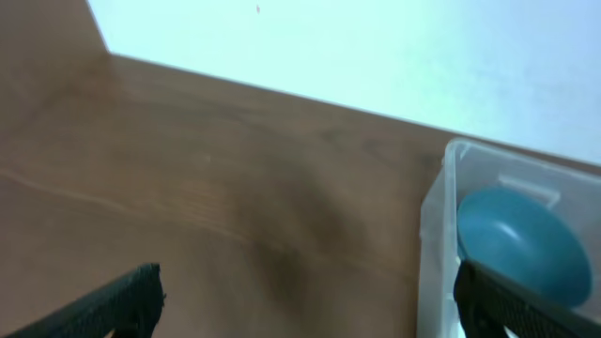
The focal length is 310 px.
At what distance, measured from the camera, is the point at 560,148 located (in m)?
0.635

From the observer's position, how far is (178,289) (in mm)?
397

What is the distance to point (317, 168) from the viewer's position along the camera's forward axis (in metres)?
0.547

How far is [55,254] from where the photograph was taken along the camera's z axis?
40.5cm

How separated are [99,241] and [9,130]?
285 millimetres

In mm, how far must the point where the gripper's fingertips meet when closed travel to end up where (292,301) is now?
340

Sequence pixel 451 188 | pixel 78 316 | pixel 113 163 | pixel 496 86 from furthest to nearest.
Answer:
pixel 496 86 → pixel 113 163 → pixel 451 188 → pixel 78 316

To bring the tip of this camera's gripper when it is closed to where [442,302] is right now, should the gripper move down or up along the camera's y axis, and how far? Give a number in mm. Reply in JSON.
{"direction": "down", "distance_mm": 101}

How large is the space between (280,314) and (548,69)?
0.592 metres

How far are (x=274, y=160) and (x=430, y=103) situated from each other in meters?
0.339

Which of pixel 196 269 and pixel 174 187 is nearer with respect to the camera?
pixel 196 269

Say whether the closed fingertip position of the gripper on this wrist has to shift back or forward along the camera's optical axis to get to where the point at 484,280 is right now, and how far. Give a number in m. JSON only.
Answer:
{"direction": "back", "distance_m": 0.019}

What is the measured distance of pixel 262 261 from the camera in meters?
0.433

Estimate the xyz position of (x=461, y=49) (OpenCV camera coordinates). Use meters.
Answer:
(0.276, -0.208, 0.523)

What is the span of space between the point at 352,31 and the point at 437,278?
0.421m

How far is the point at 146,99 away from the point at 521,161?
658 mm

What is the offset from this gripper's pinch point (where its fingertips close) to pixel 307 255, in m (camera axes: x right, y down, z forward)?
(0.009, 0.093, 0.351)

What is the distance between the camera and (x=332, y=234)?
47.2cm

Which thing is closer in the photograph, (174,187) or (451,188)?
(451,188)

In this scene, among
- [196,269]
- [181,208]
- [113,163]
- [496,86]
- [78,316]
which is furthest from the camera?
[496,86]

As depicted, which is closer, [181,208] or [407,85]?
[181,208]

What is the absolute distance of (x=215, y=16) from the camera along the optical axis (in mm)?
571

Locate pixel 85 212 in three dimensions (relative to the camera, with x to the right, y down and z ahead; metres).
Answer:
(-0.319, 0.064, 0.446)

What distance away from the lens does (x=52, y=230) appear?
1.393 feet

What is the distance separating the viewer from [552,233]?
417 mm

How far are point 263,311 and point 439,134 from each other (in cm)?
49.4

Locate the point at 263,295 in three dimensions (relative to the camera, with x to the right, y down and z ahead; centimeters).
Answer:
(-5.2, 16.8, 40.5)
